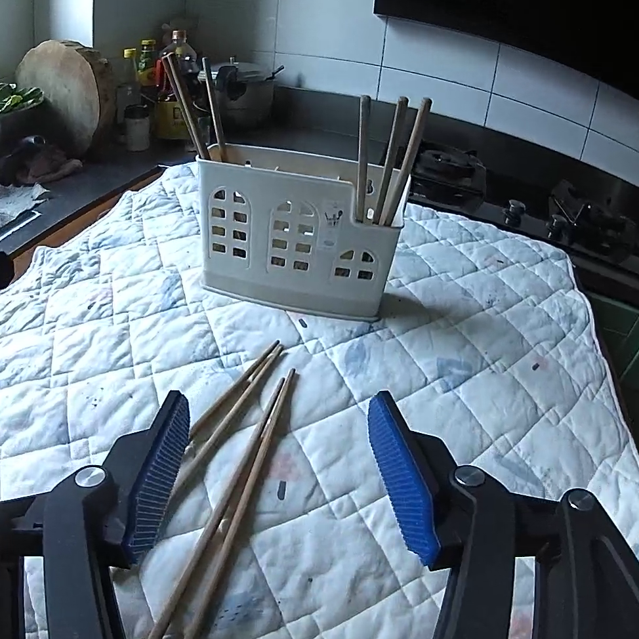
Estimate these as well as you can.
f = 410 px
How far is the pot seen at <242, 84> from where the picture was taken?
roughly 92.9 centimeters

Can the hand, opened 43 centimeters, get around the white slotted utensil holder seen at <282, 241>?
yep

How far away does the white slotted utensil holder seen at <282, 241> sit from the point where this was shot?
roughly 36.8 centimeters

